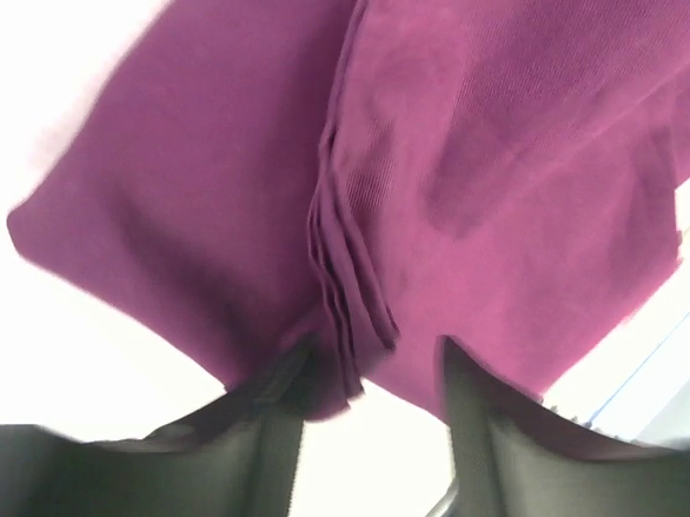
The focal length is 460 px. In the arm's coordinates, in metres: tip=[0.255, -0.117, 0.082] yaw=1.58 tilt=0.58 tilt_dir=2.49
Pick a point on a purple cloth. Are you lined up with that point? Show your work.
Purple cloth: pixel (483, 200)
Spot straight below the gripper: (376, 349)
Offset right in the picture ≈ 0.047 m
Offset up in the picture ≈ 0.041 m
Picture right, in the arm's axes = (cos(yaw), sin(yaw)) = (cos(1.58), sin(1.58)) = (-0.009, 1.000)
Picture up, in the arm's axes = (-sin(yaw), cos(yaw)) = (-1.000, -0.009)
Move = offset right × picture right + offset up × picture up = 0.047 × (-0.009, 1.000) + 0.041 × (-1.000, -0.009) = (-0.041, 0.047) m
New position = tip + move = (0.255, -0.117) + (-0.041, 0.047) = (0.214, -0.070) m
Length of the move = √((-0.041)² + 0.047²) = 0.062 m
Lined up (within 0.02 m)? 0.062 ≥ 0.02, so no
